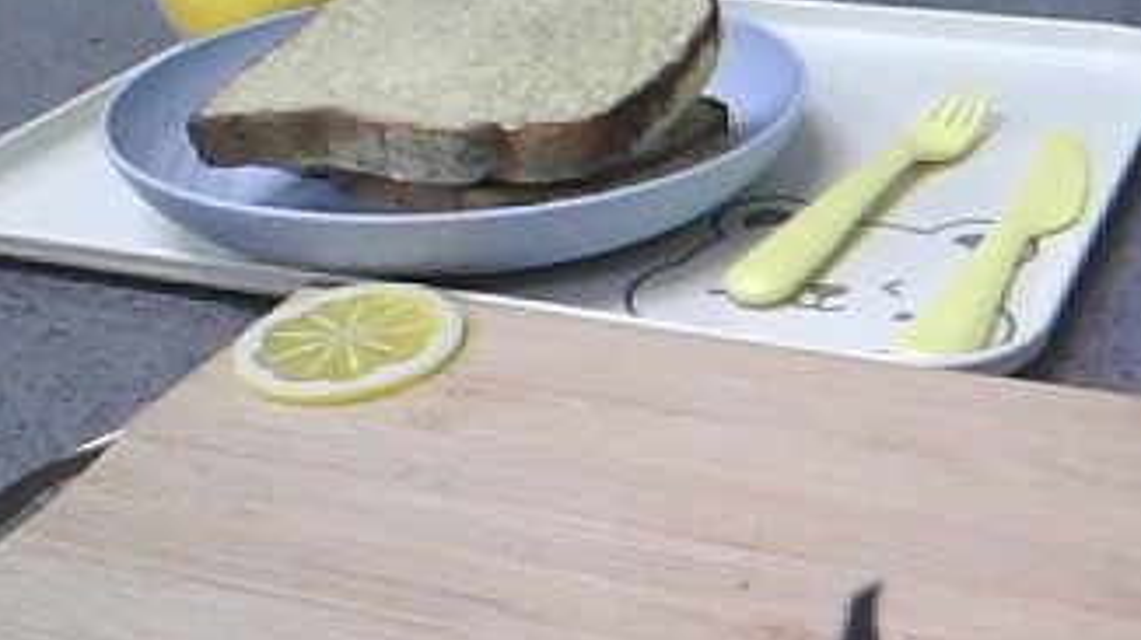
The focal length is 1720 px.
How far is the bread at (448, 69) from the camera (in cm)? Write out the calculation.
Physical size ≈ 14.3 cm
Endpoints: (246, 69), (712, 69)
Size in the image = 712 − 246 = 466 px
Distance from the camera = focal length × physical size ÷ size in the image = 1720 × 14.3 ÷ 466 = 52.8 cm
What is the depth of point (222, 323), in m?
0.500
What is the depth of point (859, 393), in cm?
42.1
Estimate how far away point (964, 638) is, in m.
0.340
